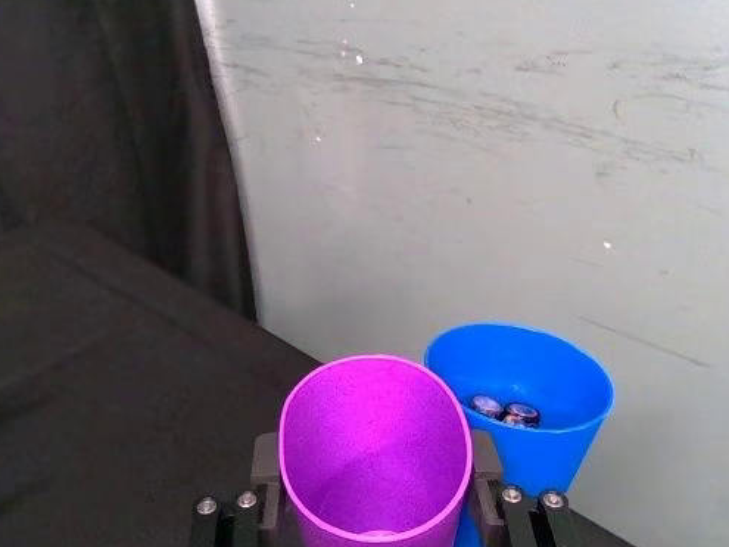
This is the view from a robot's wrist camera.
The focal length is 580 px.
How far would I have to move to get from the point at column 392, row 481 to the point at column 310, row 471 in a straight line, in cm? It's about 2.8 cm.
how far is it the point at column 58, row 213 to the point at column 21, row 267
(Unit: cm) Somewhere around 14.9 cm.
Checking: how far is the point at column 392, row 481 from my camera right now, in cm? Estimated at 18.6 cm.
